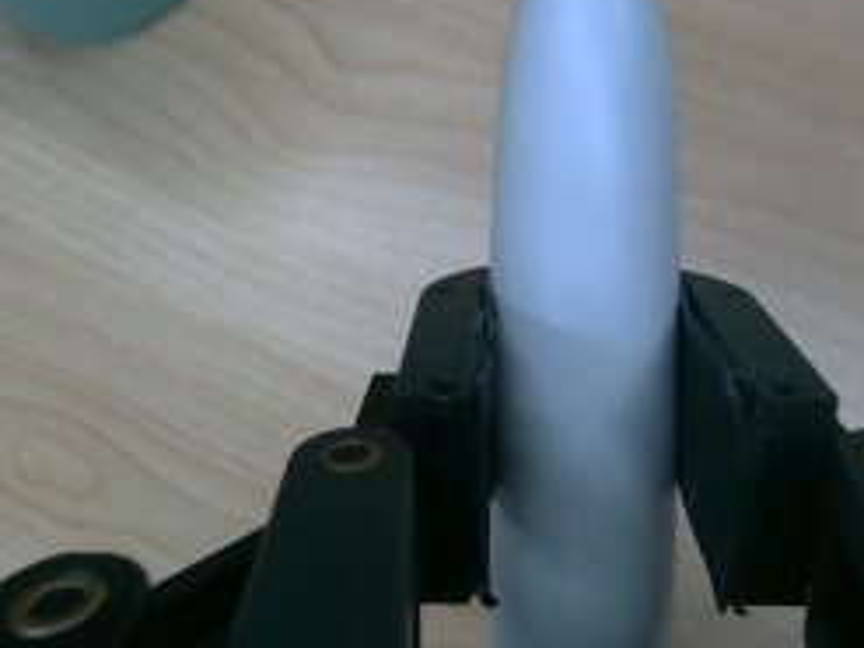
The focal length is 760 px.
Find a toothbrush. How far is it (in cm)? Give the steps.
Position in the image: (585, 124)
Edge pixels: (494, 283), (676, 283)
Size in pixels = 676 − 494 = 182 px
True size ≈ 2.3 cm
Depth = focal length × true size ÷ size in pixels = 760 × 2.3 ÷ 182 = 9.6 cm
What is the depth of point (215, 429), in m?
0.178
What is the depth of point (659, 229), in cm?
9.4
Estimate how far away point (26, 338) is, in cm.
18.9
